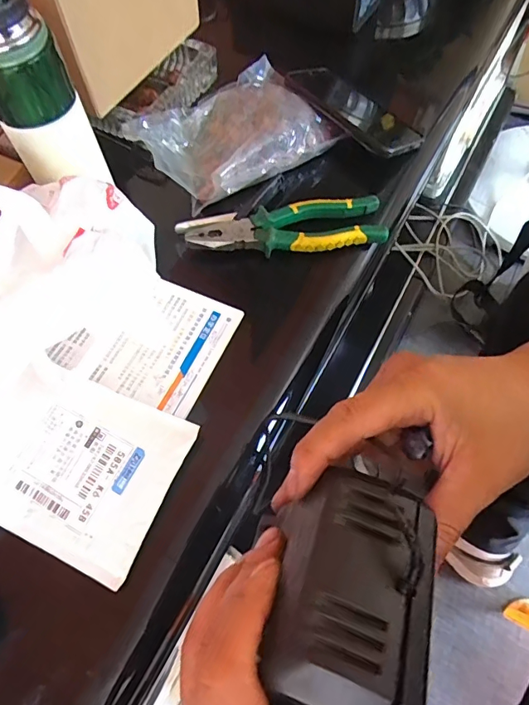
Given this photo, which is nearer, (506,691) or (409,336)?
(506,691)

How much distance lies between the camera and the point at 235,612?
0.178 m

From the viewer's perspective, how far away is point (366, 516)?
0.197m

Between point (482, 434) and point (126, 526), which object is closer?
point (482, 434)

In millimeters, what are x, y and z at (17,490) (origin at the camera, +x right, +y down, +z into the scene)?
(-190, 106, 359)

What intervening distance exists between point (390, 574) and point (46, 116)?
15.25 inches

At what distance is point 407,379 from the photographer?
0.742ft

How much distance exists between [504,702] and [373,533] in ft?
2.082

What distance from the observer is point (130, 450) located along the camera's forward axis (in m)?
0.359

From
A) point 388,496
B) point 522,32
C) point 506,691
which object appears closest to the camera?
point 388,496

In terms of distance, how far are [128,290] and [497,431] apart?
12.88 inches

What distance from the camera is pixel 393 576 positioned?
0.602 feet

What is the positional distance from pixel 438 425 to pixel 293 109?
1.311 ft

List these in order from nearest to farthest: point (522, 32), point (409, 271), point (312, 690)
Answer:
1. point (312, 690)
2. point (409, 271)
3. point (522, 32)

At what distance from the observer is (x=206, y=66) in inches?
22.51

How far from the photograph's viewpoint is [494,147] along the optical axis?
3.242 feet

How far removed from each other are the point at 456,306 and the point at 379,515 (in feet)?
2.455

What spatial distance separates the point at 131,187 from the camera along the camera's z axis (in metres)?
0.574

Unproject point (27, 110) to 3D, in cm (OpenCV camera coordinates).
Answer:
(-17.8, -18.2, 35.2)

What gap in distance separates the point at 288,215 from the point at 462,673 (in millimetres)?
644

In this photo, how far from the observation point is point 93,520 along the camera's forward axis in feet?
1.127

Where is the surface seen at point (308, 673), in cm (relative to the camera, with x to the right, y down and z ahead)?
(1.5, 11.1, 16.1)

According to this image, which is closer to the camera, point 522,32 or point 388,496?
point 388,496
